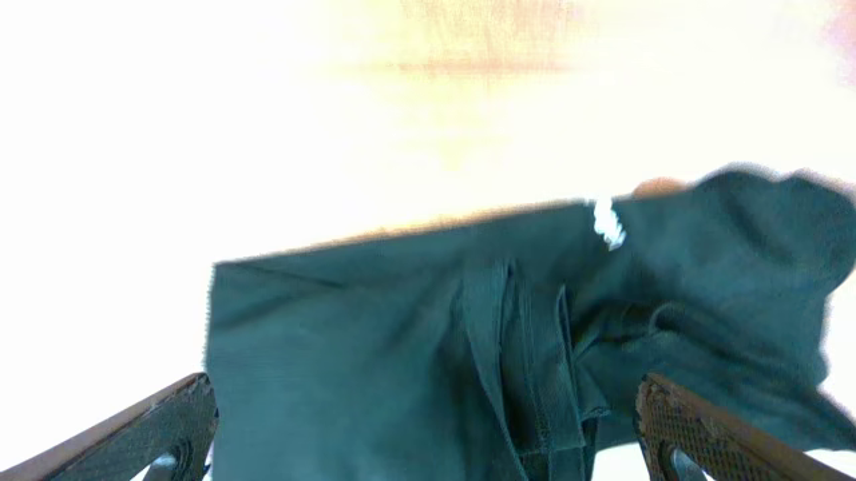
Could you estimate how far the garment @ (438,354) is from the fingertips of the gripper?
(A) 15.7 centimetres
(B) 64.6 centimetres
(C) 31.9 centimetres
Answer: (A) 15.7 centimetres
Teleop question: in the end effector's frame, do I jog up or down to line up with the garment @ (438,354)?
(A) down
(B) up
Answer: (A) down
